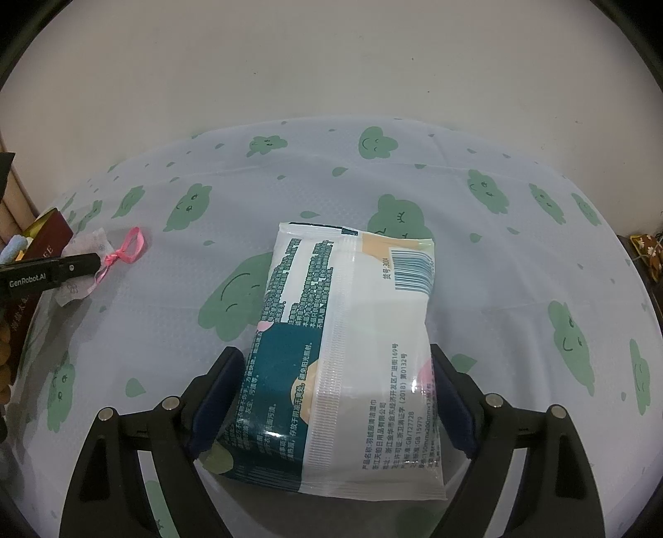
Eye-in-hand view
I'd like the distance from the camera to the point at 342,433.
The camera is 7 centimetres from the point at 342,433.
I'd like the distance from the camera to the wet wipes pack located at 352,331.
The camera is 10 centimetres from the wet wipes pack located at 352,331.
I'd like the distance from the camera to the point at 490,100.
The camera is 23 centimetres from the point at 490,100.
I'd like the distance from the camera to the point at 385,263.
The camera is 12 centimetres from the point at 385,263.
